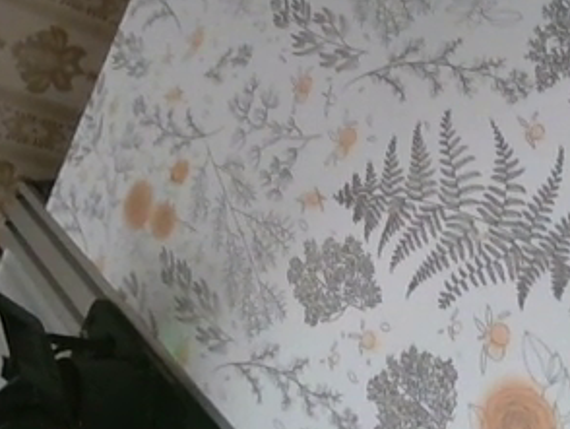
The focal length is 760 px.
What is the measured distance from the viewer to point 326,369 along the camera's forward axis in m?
0.435

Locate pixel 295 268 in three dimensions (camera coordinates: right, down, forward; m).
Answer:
(0.007, 0.033, 0.468)

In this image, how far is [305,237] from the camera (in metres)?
0.466

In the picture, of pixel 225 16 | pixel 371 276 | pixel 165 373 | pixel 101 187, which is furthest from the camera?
pixel 101 187

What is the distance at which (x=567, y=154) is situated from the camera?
1.149 feet

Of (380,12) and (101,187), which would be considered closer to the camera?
(380,12)

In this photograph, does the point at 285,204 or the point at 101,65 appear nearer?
the point at 285,204

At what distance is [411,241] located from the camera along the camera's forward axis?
40.7cm

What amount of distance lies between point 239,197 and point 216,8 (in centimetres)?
16.1

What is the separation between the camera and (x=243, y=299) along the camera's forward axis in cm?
49.8

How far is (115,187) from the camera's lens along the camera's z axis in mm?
638

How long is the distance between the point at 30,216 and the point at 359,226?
16.57 inches

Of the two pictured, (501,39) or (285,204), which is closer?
(501,39)

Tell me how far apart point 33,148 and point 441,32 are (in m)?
0.487

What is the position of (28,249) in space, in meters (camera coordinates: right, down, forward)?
(-0.242, 0.032, 0.730)

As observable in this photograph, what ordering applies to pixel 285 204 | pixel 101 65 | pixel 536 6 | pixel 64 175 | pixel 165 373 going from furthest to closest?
pixel 101 65
pixel 64 175
pixel 165 373
pixel 285 204
pixel 536 6

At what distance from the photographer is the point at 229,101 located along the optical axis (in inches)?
21.55

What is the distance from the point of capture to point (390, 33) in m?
0.445

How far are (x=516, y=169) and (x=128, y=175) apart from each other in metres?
0.354

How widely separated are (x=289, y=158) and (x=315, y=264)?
0.248 ft

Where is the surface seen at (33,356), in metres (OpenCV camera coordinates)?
(-0.147, 0.083, 0.457)

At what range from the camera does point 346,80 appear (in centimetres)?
46.4

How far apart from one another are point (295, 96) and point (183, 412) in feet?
0.720
